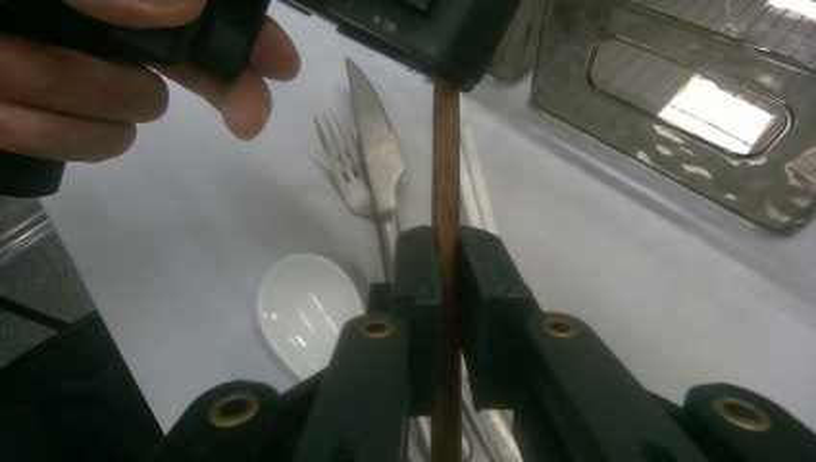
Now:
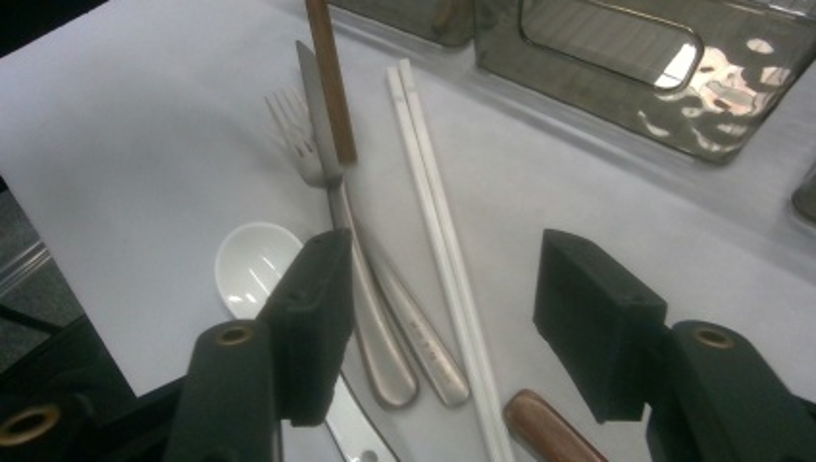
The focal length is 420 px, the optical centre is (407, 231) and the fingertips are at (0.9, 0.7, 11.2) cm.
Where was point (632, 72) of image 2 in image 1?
[702, 132]
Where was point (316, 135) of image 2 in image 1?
[364, 161]
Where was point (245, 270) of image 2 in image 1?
[291, 308]
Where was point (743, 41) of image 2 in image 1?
out of view
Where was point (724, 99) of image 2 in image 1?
[806, 174]
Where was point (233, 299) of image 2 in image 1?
[278, 338]
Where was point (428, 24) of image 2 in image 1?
[486, 54]
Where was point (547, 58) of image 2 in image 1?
[608, 105]
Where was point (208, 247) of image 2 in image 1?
[250, 279]
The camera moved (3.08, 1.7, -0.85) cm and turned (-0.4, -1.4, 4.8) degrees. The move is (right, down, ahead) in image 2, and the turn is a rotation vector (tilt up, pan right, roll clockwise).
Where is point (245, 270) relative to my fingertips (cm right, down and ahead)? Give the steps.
Same point in image 1: (291, 308)
Lens distortion: small
Corrected for the turn = (291, 308) rotated by (0.4, 1.4, -4.8) degrees = (309, 313)
Shift in x = 309 - 245 = 64 px
Pixels from centre = 309 - 407 = -98 px
Depth = (focal length * move right - pixels from centre * move ahead) / shift = (420 * 3.08 - (-98) * (-0.85)) / 64 = (1293.6 - 83.3) / 64 = 1210.3 / 64 = 18.9 cm
Right of the camera = (x - centre x) * depth / focal length = (245 - 407) * 18.9 / 420 = -7.3 cm
Down from the camera = (y - centre y) * depth / focal length = (270 - 231) * 18.9 / 420 = 1.8 cm
Offset = (right, down, depth) - fingertips = (-7.3, 1.8, 18.9) - (0.9, 0.7, 11.2) = (-8.2, 1.1, 7.7) cm
Between the fingers? no
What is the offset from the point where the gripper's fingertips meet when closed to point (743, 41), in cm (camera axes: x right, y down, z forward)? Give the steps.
Same point in image 1: out of view, so can't triangulate
Estimated depth ≈ 15.2 cm
Right of the camera = (x - centre x) * depth / focal length = (743 - 407) * 15.2 / 420 = 12.2 cm
Down from the camera = (y - centre y) * depth / focal length = (41 - 231) * 15.2 / 420 = -6.9 cm
Offset = (right, down, depth) - fingertips = (12.2, -6.9, 15.2) - (0.9, 0.7, 11.2) = (11.3, -7.6, 4.0) cm
Between the fingers? no
